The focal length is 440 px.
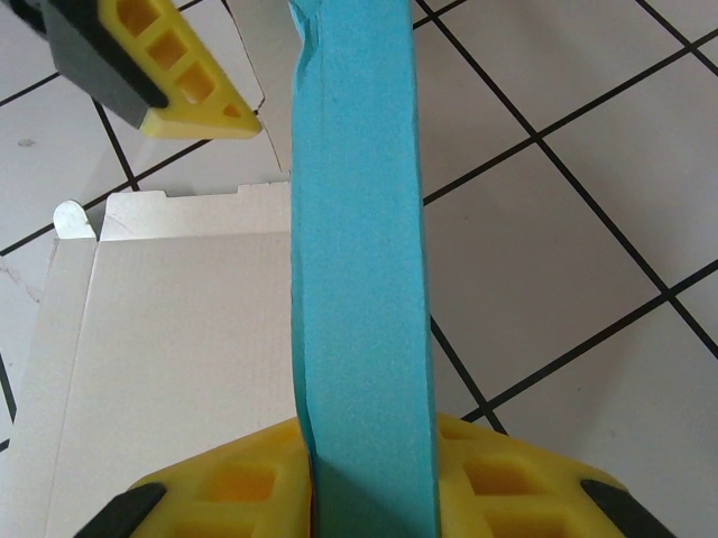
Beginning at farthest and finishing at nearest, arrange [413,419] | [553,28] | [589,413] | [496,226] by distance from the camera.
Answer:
[553,28] > [496,226] > [589,413] > [413,419]

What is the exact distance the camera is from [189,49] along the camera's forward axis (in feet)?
0.43

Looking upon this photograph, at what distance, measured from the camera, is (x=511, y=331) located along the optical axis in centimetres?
20.6

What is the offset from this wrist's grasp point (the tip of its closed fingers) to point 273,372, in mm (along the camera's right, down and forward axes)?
(-43, 13, 118)

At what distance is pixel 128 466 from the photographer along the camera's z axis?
205mm

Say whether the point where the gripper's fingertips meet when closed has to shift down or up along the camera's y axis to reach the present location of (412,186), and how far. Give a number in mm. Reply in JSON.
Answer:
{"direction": "up", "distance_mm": 49}

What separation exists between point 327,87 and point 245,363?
0.16m

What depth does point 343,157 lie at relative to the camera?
0.08 m

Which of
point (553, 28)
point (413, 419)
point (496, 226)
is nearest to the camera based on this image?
point (413, 419)

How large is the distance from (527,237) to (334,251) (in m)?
0.17

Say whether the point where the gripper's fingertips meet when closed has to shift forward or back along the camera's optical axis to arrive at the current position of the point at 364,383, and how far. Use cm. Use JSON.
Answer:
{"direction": "back", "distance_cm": 2.2}

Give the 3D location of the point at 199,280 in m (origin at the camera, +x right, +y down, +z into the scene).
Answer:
(-0.082, 0.004, 0.229)

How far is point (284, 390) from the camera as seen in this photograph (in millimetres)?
208

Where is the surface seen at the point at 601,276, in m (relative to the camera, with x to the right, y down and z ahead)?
(0.115, 0.001, 0.208)

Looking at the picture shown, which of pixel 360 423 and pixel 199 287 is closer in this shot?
pixel 360 423

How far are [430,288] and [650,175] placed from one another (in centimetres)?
12.5

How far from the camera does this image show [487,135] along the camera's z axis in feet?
0.77

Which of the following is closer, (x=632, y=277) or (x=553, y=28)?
(x=632, y=277)

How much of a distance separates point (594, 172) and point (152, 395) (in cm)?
24.6

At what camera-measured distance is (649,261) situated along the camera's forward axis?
0.683ft

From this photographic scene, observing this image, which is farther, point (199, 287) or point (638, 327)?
point (199, 287)

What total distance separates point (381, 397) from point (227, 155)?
21.3 centimetres

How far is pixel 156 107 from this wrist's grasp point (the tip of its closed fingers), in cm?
10.7

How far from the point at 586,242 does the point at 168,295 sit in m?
0.21

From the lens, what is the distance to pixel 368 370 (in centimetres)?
7.1

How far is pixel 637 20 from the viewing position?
24.6 cm

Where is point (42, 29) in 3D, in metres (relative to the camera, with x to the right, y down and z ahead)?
(-0.106, -0.081, 0.146)
